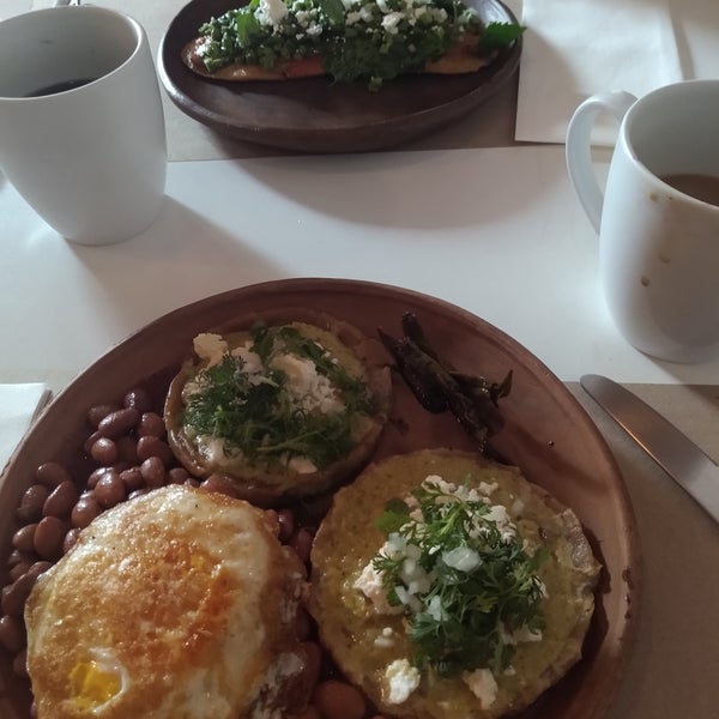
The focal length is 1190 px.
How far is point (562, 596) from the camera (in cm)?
44.1
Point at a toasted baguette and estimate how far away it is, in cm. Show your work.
Position in the image: (315, 67)
Edge pixels: (186, 65), (488, 60)
Apparent size = √((488 - 186)² + (65 - 60)²) = 302 px
True size ≈ 16.0 cm
Depth = focal length × true size / apparent size = 1190 × 16.0 / 302 = 63.0 cm
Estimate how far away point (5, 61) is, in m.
0.55
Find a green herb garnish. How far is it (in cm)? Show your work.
Position in the image: (459, 580)
Edge pixels: (414, 491), (505, 666)
Apparent size = √((505 - 414)² + (666 - 491)²) = 197 px
True size ≈ 7.1 cm
Depth = focal length × true size / apparent size = 1190 × 7.1 / 197 = 42.9 cm
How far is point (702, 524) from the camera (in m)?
0.47
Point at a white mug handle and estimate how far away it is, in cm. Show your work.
Position in the image: (585, 149)
Edge pixels: (597, 233), (599, 95)
Apparent size = √((599 - 597)² + (233 - 95)²) = 138 px
True size ≈ 6.2 cm
Depth = focal length × true size / apparent size = 1190 × 6.2 / 138 = 53.5 cm
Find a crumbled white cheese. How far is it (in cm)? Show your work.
Position in the image: (307, 385)
Edge pixels: (276, 356), (340, 411)
Apparent size = √((340 - 276)² + (411 - 356)²) = 84 px
True size ≈ 3.5 cm
Depth = focal length × true size / apparent size = 1190 × 3.5 / 84 = 49.6 cm
